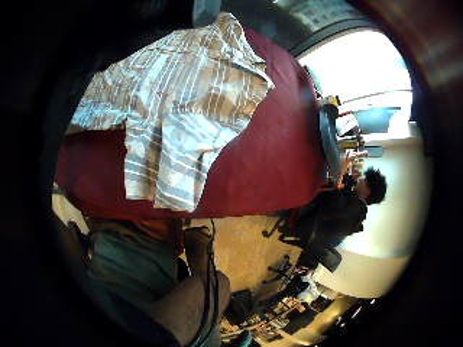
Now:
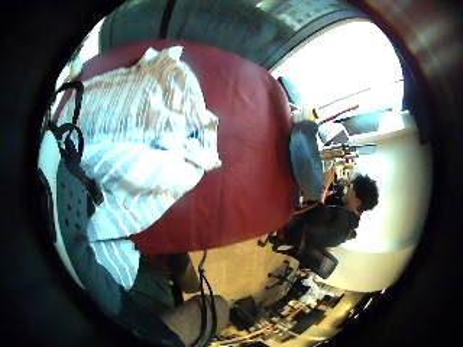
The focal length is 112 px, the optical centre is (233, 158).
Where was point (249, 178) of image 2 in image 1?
[286, 141]
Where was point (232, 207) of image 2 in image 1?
[271, 166]
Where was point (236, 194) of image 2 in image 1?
[275, 153]
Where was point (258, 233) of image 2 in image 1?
[289, 202]
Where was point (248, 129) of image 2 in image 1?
[284, 98]
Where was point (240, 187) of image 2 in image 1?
[279, 147]
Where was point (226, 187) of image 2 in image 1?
[267, 143]
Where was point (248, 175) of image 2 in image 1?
[285, 138]
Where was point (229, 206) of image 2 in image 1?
[269, 163]
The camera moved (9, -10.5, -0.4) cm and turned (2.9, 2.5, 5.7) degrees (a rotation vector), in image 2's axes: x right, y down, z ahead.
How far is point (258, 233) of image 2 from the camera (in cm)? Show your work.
In image 1: (289, 202)
Lens distortion: too large to triangulate
Estimated depth ≈ 30.7 cm
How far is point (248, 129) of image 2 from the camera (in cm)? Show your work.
In image 1: (284, 98)
Lens distortion: too large to triangulate
Estimated depth ≈ 34.3 cm
